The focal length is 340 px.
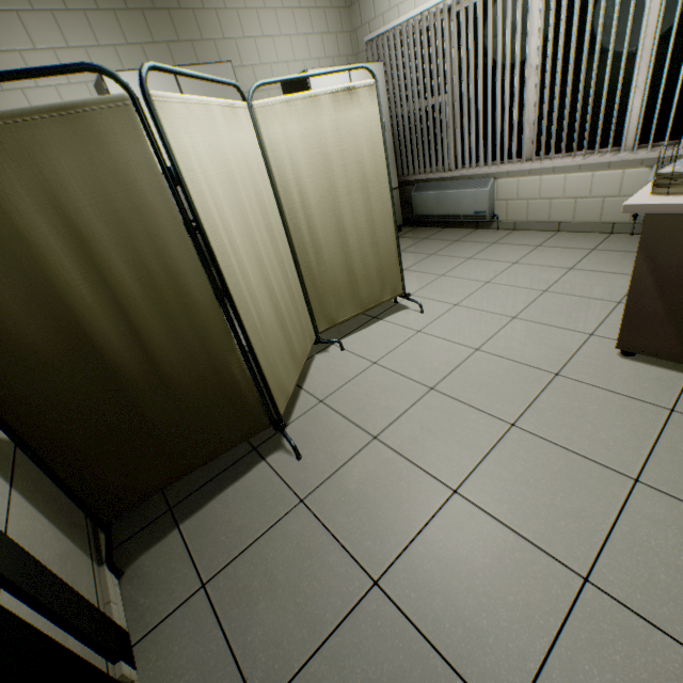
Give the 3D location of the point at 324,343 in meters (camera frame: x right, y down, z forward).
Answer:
(-0.13, 0.01, 2.70)

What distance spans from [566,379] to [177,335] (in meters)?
2.04

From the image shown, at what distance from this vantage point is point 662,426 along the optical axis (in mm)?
1556

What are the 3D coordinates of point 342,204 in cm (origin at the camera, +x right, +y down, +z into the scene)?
(0, -97, 241)

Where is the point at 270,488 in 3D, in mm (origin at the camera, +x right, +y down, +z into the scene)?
(-360, 744, 1730)

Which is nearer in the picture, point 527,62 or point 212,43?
point 527,62

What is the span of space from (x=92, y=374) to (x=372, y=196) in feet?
6.75

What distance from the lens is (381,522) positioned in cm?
146

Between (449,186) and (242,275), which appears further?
(449,186)

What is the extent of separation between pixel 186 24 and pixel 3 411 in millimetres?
4166

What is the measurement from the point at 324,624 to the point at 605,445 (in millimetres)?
1393

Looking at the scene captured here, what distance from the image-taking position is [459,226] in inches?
189

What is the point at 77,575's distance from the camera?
4.09 feet

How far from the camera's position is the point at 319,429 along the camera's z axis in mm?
2012

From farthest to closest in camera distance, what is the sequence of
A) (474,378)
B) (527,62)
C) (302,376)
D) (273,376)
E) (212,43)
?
(212,43) > (527,62) > (302,376) > (474,378) > (273,376)

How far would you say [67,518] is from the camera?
4.75 ft

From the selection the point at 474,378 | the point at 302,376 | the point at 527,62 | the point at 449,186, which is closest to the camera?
the point at 474,378

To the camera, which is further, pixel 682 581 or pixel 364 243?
pixel 364 243

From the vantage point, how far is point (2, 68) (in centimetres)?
281

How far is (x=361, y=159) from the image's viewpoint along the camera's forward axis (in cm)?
237

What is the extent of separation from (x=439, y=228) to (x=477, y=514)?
4.39m

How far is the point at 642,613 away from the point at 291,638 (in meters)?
1.12

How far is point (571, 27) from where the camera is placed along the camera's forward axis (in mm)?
3166
